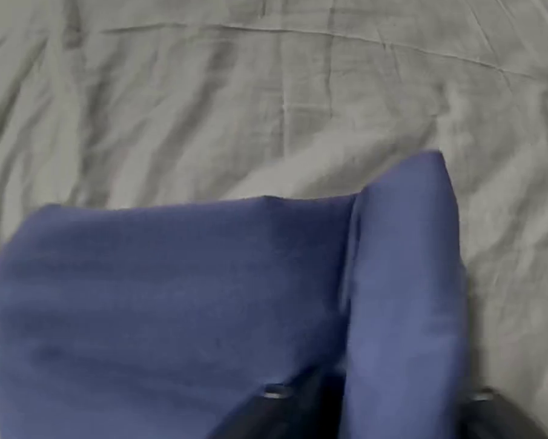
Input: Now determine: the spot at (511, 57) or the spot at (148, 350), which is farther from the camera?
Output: the spot at (511, 57)
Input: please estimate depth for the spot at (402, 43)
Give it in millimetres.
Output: 225 mm
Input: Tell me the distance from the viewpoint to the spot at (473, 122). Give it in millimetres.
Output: 202 mm
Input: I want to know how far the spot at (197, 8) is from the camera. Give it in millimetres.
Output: 219 mm
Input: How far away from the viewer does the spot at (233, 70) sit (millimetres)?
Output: 198 mm
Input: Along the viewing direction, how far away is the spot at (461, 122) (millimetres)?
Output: 201 mm
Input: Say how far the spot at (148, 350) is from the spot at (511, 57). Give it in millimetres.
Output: 349 mm
